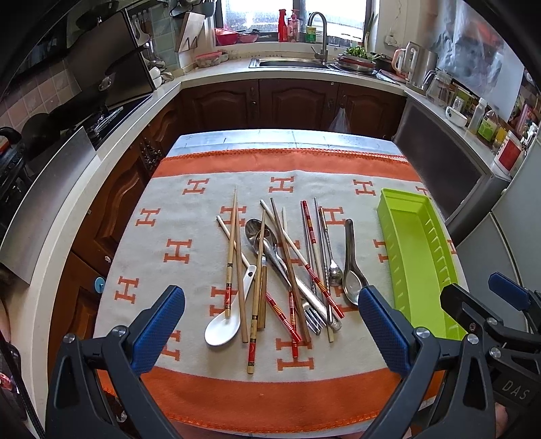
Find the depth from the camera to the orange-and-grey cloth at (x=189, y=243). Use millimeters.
324 millimeters
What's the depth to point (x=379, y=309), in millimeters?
84 millimeters
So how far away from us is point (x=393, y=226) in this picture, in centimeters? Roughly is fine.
28 centimeters
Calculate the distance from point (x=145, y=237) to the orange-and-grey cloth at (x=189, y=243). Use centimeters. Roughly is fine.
10 centimeters
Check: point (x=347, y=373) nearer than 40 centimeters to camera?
yep
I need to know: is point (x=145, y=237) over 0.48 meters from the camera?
nope
